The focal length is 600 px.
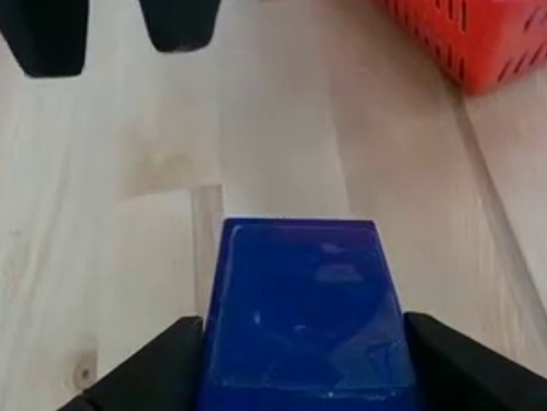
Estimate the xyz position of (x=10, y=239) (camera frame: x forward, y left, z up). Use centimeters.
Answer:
(22.1, 9.8, -1.3)

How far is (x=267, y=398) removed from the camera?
8.5 cm

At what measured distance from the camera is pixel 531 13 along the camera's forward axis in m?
0.194

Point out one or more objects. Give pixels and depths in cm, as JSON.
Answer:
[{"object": "red tray", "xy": [538, 19], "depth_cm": 20.1}, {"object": "navy block", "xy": [313, 347], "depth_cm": 9.3}]

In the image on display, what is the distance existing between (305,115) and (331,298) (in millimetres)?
142

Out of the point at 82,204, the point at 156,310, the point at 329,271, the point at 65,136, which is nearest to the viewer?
the point at 329,271

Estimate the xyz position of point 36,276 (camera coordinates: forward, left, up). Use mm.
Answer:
(211, 85, -25)

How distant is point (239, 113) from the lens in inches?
9.48

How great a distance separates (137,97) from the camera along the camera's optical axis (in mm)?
253

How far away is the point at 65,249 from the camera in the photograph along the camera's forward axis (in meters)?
0.216

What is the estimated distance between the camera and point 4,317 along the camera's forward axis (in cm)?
20.3

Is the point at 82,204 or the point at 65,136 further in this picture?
the point at 65,136

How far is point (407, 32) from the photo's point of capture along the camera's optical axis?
9.86 inches

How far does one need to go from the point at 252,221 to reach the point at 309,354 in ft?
0.137

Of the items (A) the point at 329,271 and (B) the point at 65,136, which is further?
(B) the point at 65,136

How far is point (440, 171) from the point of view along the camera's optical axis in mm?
215

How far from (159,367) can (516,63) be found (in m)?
0.188

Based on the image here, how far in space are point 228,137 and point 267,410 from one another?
6.38 inches
